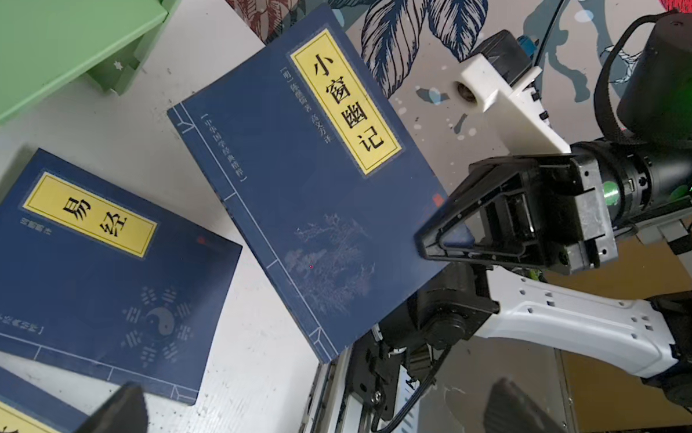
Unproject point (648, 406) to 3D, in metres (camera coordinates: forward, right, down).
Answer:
(1.101, 0.751, 0.436)

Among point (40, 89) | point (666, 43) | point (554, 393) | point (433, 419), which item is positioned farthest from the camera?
point (554, 393)

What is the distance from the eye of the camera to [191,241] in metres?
0.350

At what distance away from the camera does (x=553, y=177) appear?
256mm

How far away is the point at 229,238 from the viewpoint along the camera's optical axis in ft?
1.339

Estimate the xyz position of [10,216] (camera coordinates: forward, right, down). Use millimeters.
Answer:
(261, -239, 0)

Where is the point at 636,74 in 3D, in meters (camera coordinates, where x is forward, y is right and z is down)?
(0.261, 0.186, -0.087)

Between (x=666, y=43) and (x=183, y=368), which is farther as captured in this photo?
(x=183, y=368)

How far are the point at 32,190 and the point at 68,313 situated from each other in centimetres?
8.9

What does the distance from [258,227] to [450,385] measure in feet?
1.465

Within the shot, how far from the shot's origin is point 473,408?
60.6 centimetres

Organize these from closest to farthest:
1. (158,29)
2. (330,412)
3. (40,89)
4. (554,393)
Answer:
(40,89)
(158,29)
(330,412)
(554,393)

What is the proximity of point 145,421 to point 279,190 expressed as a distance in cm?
16.4

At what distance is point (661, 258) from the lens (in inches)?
28.95

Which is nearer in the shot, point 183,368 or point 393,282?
point 393,282

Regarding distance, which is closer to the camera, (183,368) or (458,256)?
(458,256)

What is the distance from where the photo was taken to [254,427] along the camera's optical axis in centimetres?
35.7

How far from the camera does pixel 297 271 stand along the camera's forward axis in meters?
0.251

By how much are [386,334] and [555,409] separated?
0.497 meters

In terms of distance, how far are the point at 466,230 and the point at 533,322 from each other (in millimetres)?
218

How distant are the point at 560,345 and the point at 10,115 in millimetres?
523

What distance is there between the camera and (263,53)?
24.4cm

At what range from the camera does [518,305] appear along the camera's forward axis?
0.433 meters
